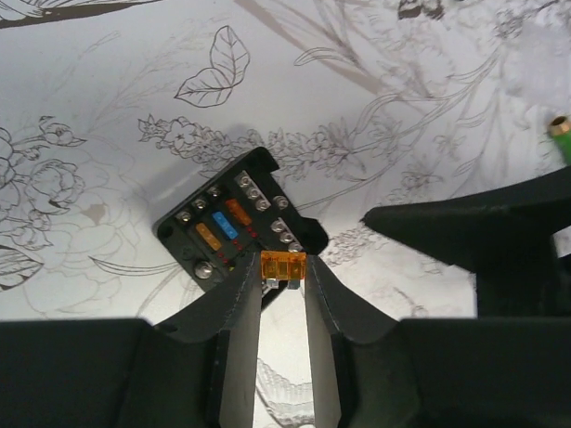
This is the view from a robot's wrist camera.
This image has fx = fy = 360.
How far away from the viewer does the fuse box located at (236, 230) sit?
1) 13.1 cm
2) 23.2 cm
2) 23.2 cm
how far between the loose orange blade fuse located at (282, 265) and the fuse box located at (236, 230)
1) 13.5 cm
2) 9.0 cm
2) 9.0 cm
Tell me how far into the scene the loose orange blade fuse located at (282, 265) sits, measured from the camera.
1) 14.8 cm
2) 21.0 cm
1) 14.8 cm
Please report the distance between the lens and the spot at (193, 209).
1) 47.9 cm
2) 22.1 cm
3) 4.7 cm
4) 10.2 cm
2) 22.1 cm
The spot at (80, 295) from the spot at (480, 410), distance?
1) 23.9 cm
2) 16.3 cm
1) 23.9 cm
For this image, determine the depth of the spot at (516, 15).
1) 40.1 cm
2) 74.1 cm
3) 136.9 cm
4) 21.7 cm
1) 40.1 cm
